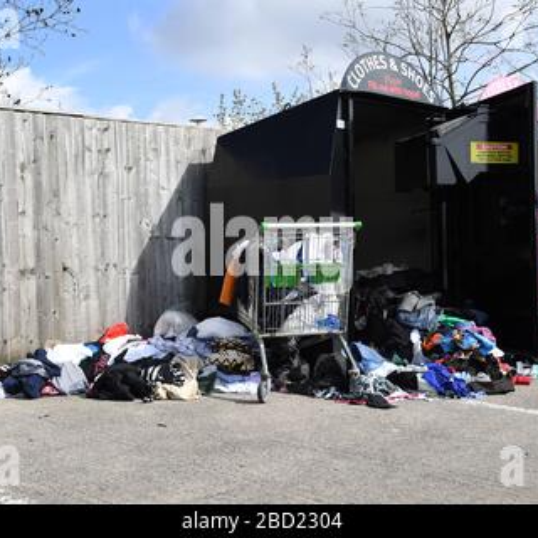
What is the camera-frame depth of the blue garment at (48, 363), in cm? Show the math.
Edge pixels: (36, 349), (59, 376)
True size parallel to the image plane ≈ 32.3 cm
Apparent size = √((59 − 36)² + (376 − 349)²) = 35 px
Focal length ≈ 820 px
Distance from the camera = focal length × true size ÷ apparent size = 820 × 32.3 ÷ 35 = 756.7 cm
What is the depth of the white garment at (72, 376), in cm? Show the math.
Edge pixels: (51, 381), (87, 380)
True size parallel to the image plane ≈ 31.5 cm
Apparent size = √((87 − 51)² + (381 − 380)²) = 36 px
Distance from the camera = focal length × true size ÷ apparent size = 820 × 31.5 ÷ 36 = 717.5 cm
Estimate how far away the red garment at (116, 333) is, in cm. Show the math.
Edge pixels: (98, 340), (129, 328)
True size parallel to the image plane ≈ 34.6 cm
Apparent size = √((129 − 98)² + (340 − 328)²) = 33 px
Distance from the camera = focal length × true size ÷ apparent size = 820 × 34.6 ÷ 33 = 859.8 cm
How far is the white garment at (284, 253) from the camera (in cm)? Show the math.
Edge pixels: (270, 253), (300, 253)
True size parallel to the image plane ≈ 25.9 cm
Apparent size = 300 − 270 = 30 px
Distance from the camera = focal length × true size ÷ apparent size = 820 × 25.9 ÷ 30 = 707.9 cm
